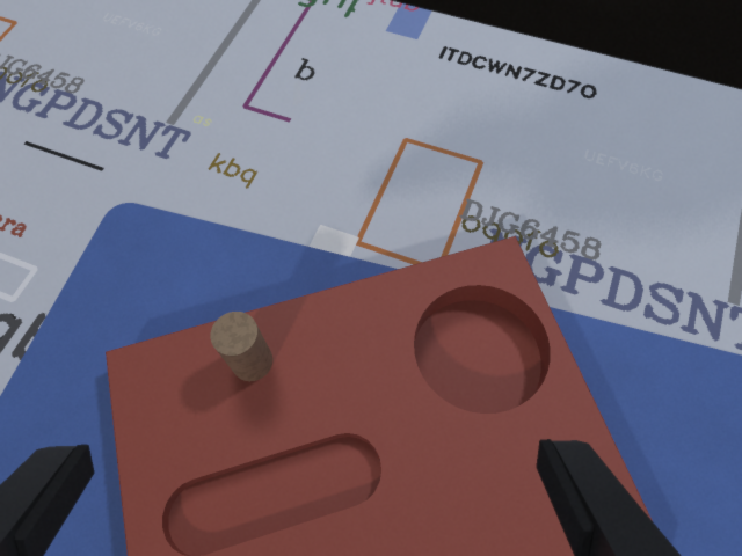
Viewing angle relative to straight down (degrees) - 26 degrees
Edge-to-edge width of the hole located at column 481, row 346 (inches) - 2 inches
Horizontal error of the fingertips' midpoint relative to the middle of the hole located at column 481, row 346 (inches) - 3 inches
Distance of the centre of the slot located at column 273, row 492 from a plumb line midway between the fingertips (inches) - 1 inch
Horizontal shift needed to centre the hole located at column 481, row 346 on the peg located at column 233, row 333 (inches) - 3 inches
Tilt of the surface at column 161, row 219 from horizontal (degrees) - 0 degrees
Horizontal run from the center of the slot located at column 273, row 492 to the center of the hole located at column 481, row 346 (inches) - 3 inches
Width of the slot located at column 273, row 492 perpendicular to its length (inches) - 1 inch
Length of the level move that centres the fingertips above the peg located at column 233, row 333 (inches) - 2 inches
